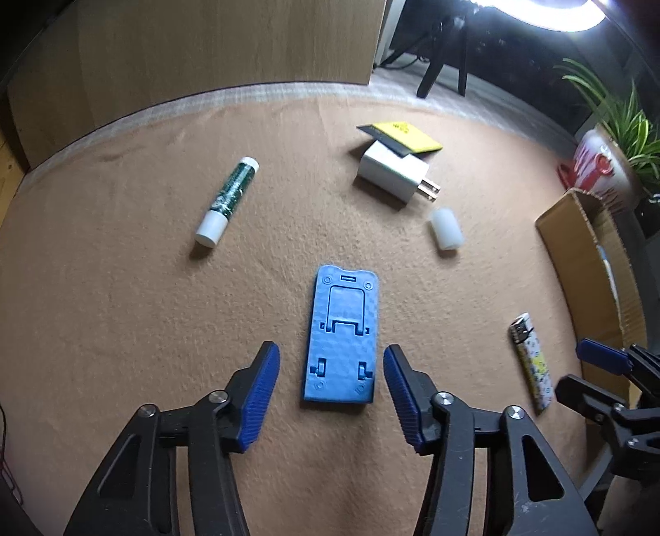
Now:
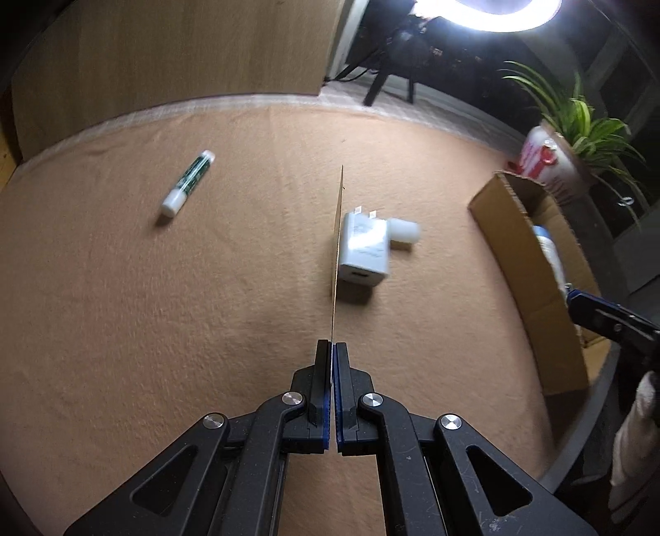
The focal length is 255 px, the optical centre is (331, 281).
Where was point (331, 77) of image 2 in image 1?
[377, 64]
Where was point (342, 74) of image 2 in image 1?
[387, 60]
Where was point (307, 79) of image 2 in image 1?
[355, 66]
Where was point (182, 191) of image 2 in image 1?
[221, 214]
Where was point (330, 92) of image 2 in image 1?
[379, 82]
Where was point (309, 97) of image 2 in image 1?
[358, 86]
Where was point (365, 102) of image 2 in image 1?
[418, 94]
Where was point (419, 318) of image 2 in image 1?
[496, 364]
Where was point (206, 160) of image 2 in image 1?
[248, 170]
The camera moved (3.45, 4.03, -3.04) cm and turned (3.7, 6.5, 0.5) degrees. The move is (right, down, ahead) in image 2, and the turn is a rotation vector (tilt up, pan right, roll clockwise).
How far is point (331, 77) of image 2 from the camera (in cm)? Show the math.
Match in image 1: (377, 64)
Lens distortion: too large to triangulate
Depth by eye ≈ 36.6 cm
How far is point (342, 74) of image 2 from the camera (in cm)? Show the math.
Match in image 1: (387, 60)
Lens distortion: too large to triangulate
Depth by eye ≈ 36.4 cm
